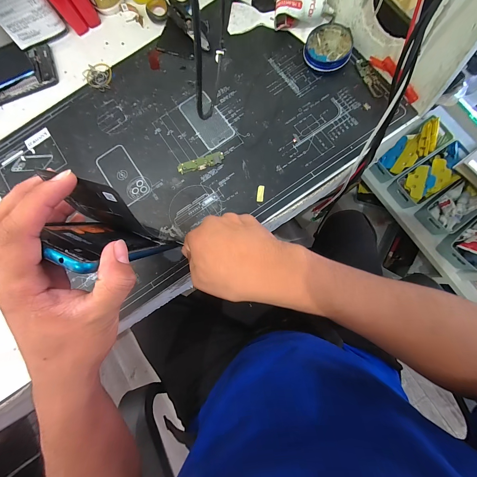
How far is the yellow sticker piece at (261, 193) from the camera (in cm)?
31.0
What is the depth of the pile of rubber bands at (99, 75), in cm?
35.4
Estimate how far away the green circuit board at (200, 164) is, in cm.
32.0
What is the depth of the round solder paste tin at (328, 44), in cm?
32.0
